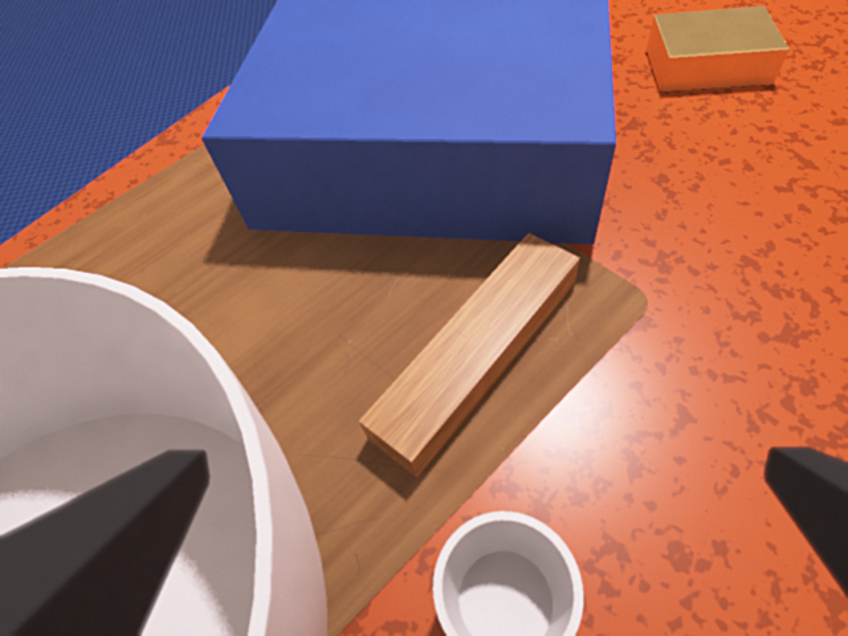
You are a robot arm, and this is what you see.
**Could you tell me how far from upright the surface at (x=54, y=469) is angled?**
90°.

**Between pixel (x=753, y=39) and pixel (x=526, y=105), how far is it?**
186 mm.

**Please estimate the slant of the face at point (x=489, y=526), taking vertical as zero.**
6°.

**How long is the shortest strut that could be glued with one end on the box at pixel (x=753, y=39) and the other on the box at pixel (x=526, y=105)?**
41 mm.

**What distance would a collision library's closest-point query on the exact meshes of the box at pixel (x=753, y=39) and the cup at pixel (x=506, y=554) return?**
294 mm.

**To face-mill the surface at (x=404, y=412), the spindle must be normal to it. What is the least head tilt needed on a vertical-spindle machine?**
0°.

